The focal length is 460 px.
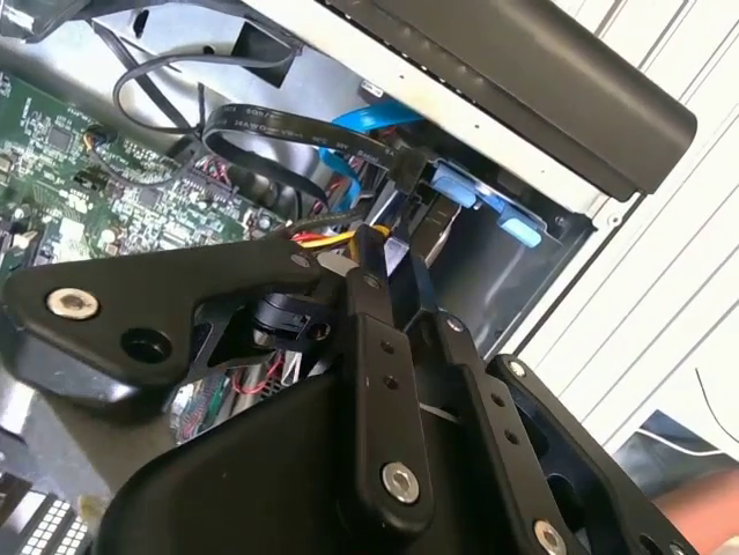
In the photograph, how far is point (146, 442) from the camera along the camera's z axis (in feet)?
0.212

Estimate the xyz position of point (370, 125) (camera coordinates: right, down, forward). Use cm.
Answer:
(0.0, -5.2, 15.6)

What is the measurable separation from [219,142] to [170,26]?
95mm

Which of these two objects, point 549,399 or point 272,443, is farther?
point 549,399

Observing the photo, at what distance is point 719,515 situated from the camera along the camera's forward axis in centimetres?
66.4

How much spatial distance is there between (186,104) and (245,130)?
18.4 cm

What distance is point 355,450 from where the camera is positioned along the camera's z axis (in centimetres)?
6.6

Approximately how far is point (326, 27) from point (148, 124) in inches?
7.91

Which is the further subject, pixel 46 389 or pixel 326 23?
pixel 326 23

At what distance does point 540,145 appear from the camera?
15.1 cm

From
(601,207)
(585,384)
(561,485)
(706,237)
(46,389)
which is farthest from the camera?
(585,384)

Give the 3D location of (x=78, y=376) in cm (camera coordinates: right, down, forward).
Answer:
(-4.0, 1.4, 6.2)

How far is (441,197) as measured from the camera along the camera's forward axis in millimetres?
173

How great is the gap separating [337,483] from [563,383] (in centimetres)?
39.5

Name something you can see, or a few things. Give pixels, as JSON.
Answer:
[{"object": "flat black cable", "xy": [259, 120]}]

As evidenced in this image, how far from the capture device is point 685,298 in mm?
388

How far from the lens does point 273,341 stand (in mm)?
110

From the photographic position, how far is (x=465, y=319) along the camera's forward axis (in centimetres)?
22.6
